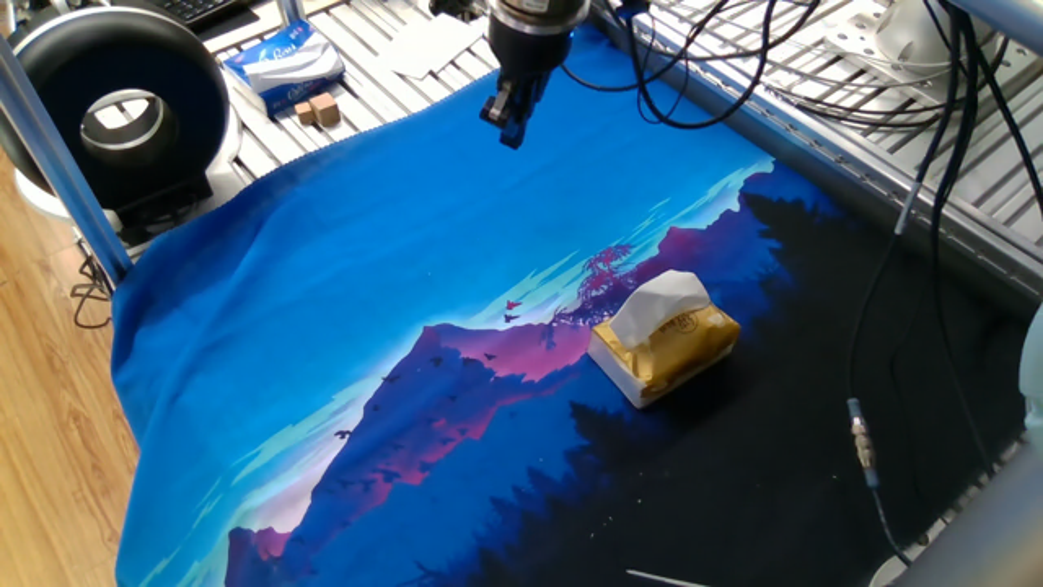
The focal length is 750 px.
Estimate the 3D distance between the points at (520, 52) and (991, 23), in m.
0.358
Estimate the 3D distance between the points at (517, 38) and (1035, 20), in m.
0.378
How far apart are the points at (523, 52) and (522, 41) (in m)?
0.011
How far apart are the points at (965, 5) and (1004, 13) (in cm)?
2.6
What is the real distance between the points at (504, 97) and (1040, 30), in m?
0.413
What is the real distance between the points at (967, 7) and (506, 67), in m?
0.367
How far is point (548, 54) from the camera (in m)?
0.643
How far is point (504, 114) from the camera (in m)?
0.670
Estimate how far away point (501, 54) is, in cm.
65.1
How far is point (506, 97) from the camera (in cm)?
67.4
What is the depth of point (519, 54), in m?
0.642
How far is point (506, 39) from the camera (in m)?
0.637
